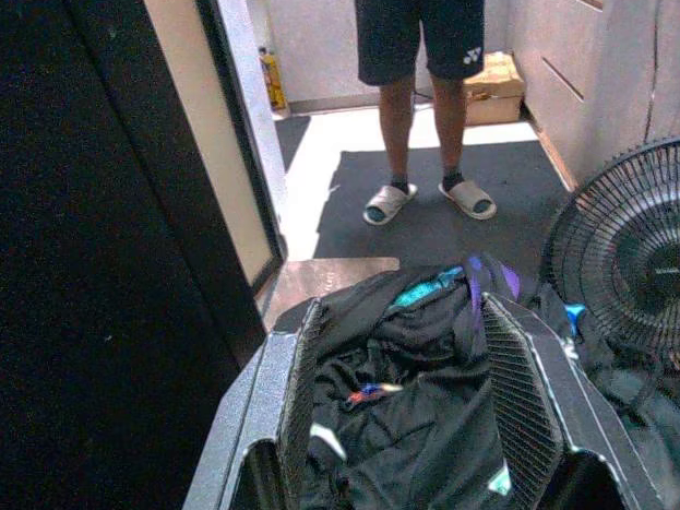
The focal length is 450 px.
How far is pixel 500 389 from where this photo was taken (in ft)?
0.325

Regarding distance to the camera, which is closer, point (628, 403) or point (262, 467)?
point (262, 467)

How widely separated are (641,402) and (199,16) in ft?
3.287

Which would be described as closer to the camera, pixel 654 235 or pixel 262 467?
pixel 262 467

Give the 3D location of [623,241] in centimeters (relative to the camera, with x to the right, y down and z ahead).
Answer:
(37.0, -1.7, 57.0)

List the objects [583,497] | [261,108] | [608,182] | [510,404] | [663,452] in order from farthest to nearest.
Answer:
[261,108] > [608,182] > [663,452] > [510,404] > [583,497]

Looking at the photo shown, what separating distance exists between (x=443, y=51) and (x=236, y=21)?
0.530m

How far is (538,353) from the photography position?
83 millimetres

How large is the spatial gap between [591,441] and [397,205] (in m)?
1.365

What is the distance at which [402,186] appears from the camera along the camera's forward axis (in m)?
1.438

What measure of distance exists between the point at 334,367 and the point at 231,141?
0.784 m

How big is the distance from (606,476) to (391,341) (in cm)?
36.3

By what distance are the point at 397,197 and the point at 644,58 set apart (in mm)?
711

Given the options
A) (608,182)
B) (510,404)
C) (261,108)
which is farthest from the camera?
(261,108)

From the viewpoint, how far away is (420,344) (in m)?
0.411

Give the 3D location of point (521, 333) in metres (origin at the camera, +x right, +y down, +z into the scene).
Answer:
(0.037, 0.016, 0.089)

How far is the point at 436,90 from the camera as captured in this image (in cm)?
126.9

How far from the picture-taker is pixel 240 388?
0.264 feet

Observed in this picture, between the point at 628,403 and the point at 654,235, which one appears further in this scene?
the point at 654,235

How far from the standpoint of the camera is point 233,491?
6.4cm

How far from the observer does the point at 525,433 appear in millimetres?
82

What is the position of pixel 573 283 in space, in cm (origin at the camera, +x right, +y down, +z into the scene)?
(31.9, 3.9, 59.9)

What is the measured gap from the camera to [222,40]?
3.241 feet
